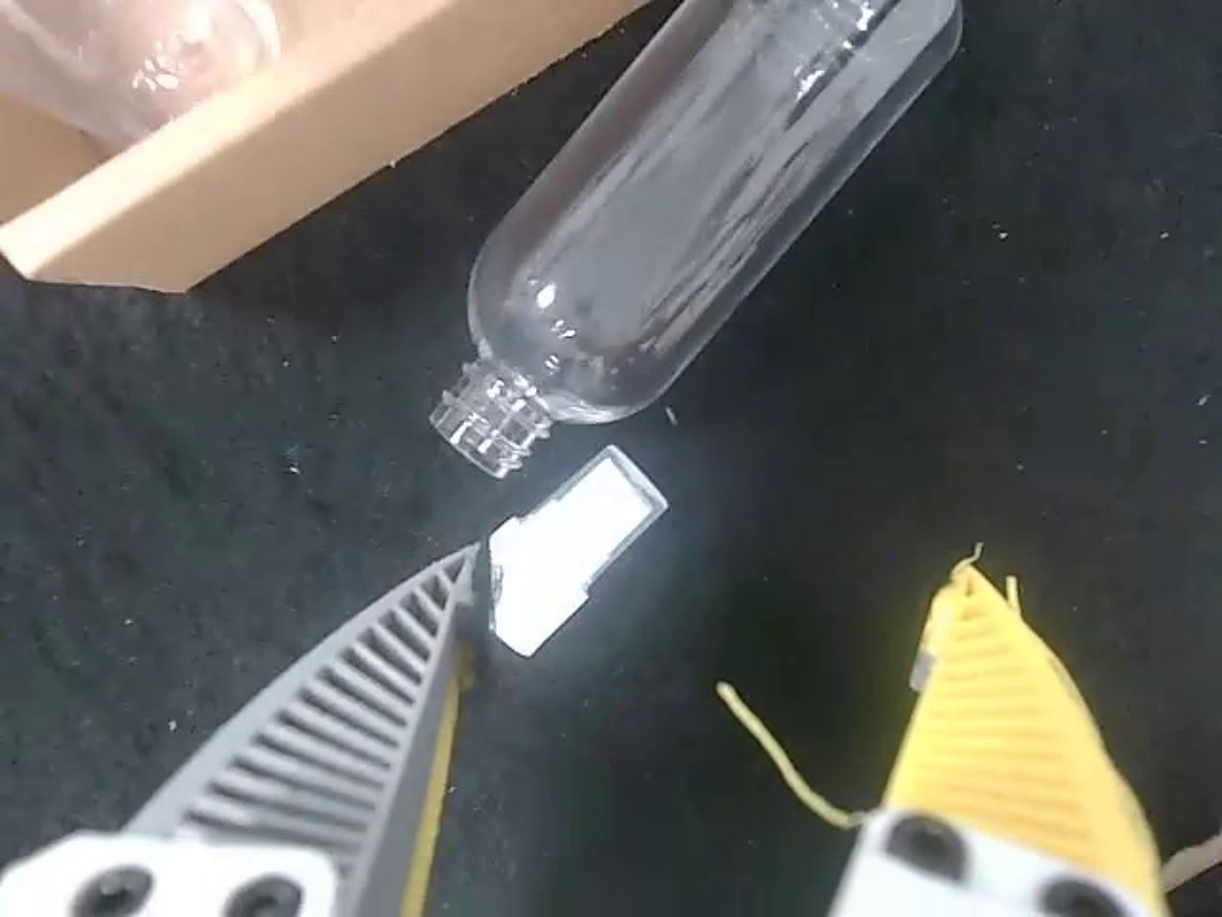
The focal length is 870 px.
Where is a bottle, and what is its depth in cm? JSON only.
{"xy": [753, 106], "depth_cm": 14.9}
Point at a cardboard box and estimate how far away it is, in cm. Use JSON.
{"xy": [379, 75], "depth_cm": 12.9}
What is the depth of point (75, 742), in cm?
18.7
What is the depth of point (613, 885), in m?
0.189
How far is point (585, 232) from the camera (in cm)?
15.1
